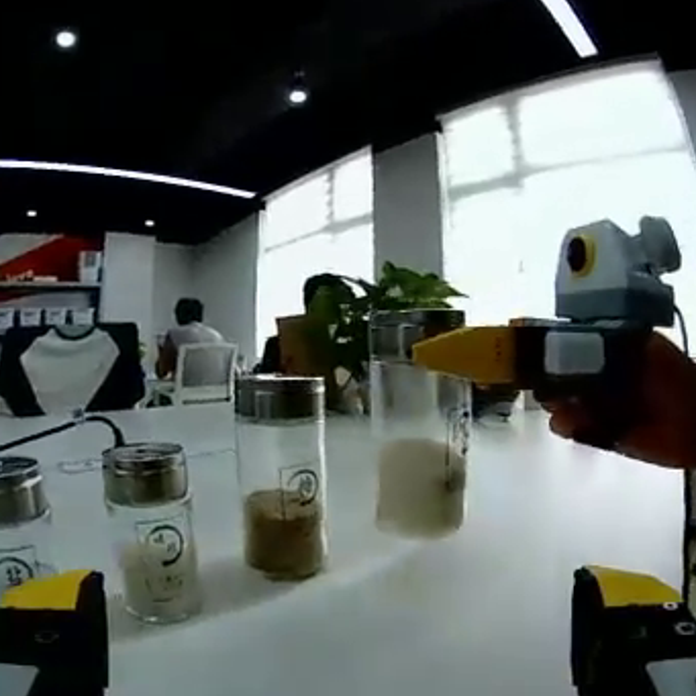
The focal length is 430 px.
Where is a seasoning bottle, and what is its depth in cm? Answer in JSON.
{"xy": [280, 409], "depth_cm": 23.4}
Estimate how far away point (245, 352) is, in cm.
457.8
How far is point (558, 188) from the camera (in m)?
2.140
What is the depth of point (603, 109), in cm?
181.0
